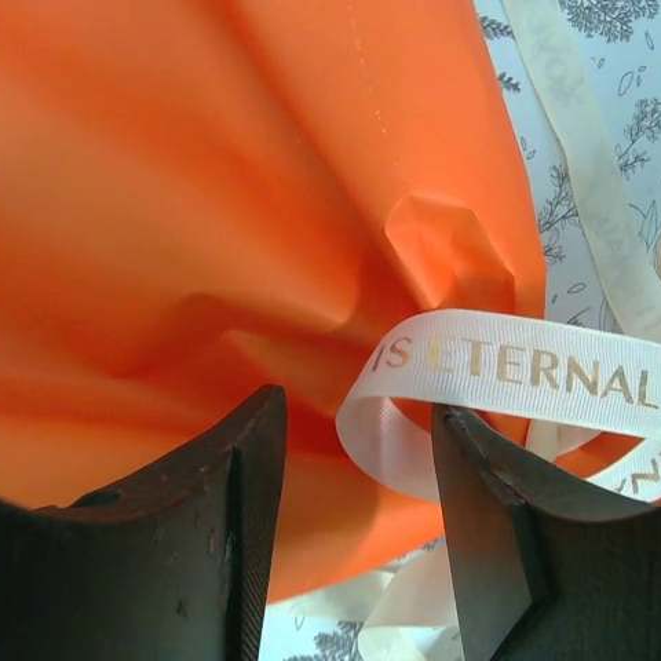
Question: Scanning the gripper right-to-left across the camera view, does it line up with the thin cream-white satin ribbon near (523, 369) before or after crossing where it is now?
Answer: Before

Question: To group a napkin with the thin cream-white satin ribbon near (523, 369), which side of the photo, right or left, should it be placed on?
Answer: Right

